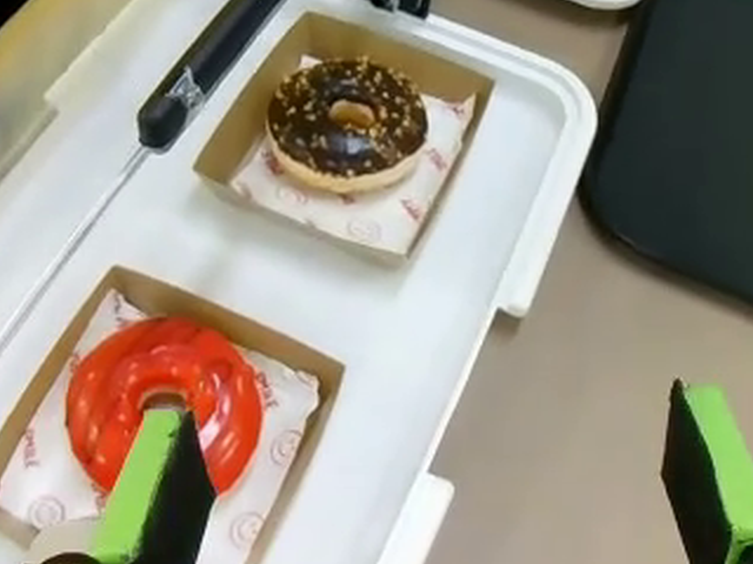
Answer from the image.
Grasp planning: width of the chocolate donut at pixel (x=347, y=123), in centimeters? 9.2 cm
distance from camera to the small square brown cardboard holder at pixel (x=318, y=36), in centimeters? 54.2 cm
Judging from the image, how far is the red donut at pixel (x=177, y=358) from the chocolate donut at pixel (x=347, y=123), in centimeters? 17.5 cm
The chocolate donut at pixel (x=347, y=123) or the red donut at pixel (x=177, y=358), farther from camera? The chocolate donut
